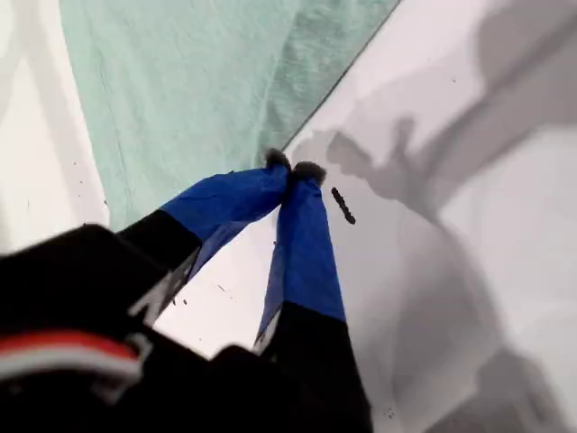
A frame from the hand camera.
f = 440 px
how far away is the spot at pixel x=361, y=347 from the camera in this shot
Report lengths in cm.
Depth: 17.5 cm.

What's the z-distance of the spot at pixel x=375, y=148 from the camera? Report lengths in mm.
Roughly 157 mm from the viewpoint.

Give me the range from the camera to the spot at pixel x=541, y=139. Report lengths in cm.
Depth: 12.7 cm.

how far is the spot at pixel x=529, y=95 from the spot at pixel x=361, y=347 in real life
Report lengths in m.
approx 0.106 m

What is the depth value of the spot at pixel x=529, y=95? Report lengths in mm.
Roughly 127 mm from the viewpoint.

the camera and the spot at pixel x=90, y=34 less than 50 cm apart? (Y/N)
Y

